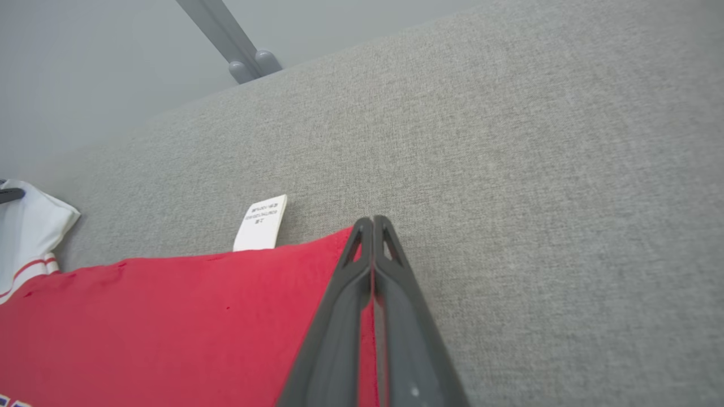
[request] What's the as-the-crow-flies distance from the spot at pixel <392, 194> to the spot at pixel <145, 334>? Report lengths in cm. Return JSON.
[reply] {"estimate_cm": 15.8}
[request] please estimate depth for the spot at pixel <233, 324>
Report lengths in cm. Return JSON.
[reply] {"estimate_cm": 13.7}
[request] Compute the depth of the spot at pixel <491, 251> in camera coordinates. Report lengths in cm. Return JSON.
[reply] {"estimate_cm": 12.5}
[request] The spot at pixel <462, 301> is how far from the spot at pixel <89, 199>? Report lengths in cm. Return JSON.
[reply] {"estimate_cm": 33.6}
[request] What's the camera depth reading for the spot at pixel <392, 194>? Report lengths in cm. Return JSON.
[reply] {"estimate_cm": 15.4}
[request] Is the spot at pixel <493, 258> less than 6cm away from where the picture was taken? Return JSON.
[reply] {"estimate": false}
